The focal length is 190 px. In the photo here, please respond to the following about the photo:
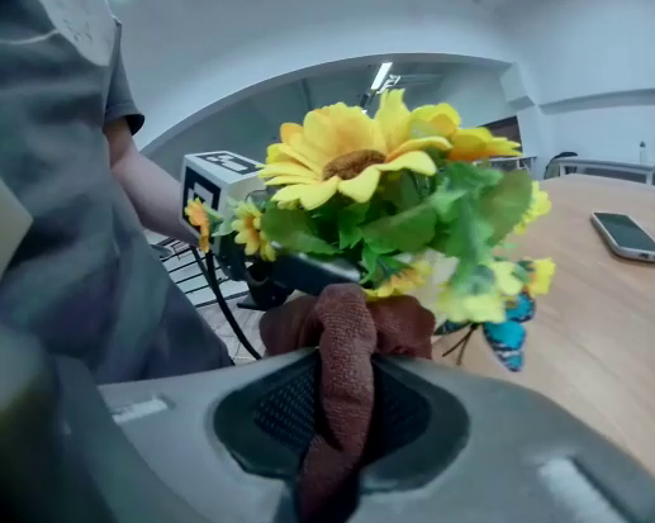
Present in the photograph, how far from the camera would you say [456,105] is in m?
2.72

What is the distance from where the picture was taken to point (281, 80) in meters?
1.49

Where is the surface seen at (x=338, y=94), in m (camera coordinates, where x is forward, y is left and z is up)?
(4.016, -0.198, 4.413)

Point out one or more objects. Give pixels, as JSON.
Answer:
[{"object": "blue butterfly ornament", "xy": [512, 338]}, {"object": "leaves", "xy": [370, 232]}, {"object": "brown cloth", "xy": [351, 333]}]

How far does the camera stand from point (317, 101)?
426.0 centimetres

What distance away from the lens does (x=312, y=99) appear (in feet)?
13.39

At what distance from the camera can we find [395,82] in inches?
113.74

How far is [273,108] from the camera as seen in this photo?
3996mm

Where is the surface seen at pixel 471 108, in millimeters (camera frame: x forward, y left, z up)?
(2398, -2711, 2958)

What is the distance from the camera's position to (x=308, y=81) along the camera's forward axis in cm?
327.3

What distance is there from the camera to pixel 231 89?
148.0cm
